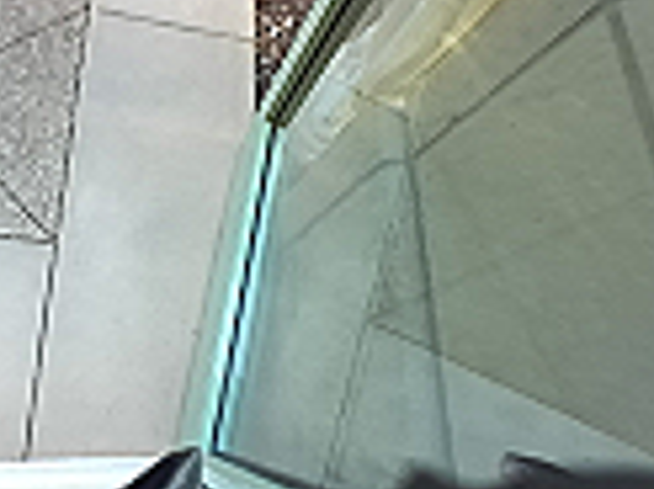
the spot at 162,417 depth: 107.3 centimetres
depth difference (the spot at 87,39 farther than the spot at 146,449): 22.8 centimetres
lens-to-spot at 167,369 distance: 111.3 centimetres
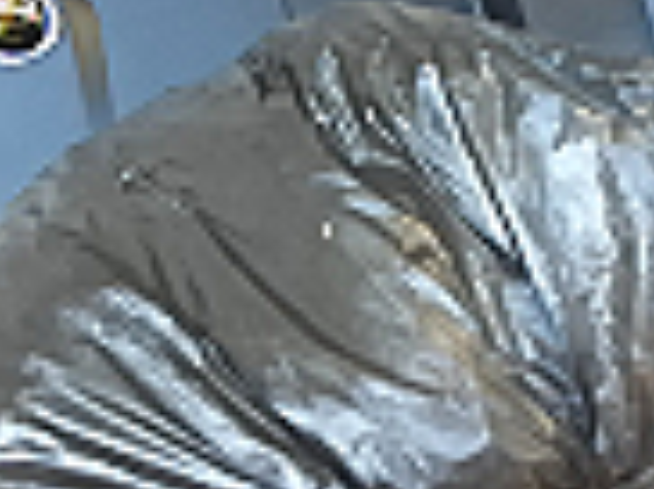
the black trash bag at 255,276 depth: 13.1 centimetres
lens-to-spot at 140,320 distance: 13.1 centimetres
